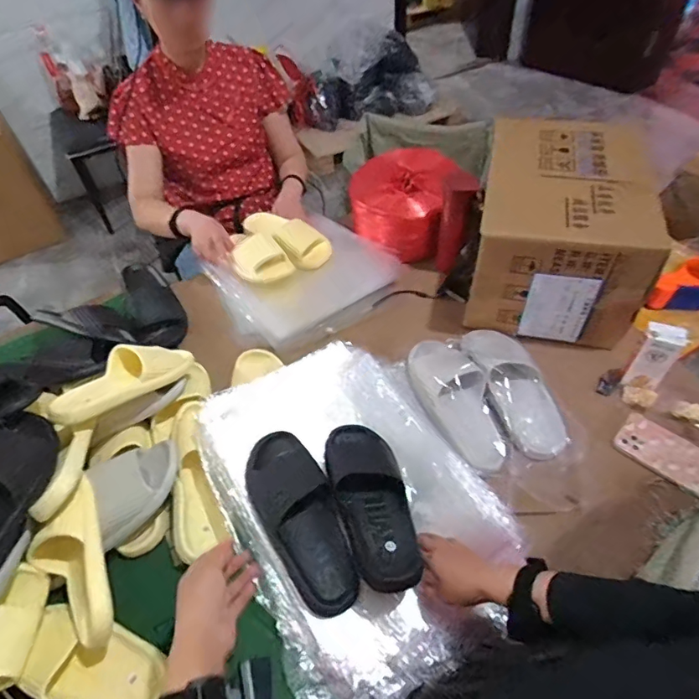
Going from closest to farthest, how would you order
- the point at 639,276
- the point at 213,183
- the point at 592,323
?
1. the point at 639,276
2. the point at 592,323
3. the point at 213,183

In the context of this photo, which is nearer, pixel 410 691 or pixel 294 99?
pixel 410 691

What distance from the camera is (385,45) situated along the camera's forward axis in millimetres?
2093

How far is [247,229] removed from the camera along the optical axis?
3.677 ft

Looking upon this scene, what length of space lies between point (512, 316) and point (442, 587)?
1.628 ft

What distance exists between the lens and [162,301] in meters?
1.023

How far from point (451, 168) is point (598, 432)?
0.608m

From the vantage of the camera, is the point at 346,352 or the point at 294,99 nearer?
the point at 346,352

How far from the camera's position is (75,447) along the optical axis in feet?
2.236

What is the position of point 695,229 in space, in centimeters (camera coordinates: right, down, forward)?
(102.4, -35.6, 145.1)

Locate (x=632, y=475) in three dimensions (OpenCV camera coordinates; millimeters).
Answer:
(434, 193, 751)

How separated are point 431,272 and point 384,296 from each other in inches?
4.74

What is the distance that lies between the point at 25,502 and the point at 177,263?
0.811 metres

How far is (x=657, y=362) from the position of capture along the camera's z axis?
0.783 m

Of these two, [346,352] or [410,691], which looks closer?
[410,691]

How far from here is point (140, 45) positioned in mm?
1817

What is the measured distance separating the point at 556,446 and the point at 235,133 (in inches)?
39.75

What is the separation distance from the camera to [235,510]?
69.8 centimetres

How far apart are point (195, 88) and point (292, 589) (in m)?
1.070

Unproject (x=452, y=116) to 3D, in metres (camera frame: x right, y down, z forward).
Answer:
(0.493, -1.120, 2.351)

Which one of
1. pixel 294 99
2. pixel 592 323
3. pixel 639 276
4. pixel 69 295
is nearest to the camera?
pixel 639 276

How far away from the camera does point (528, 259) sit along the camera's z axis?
782 millimetres

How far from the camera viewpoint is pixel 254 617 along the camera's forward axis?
662 millimetres
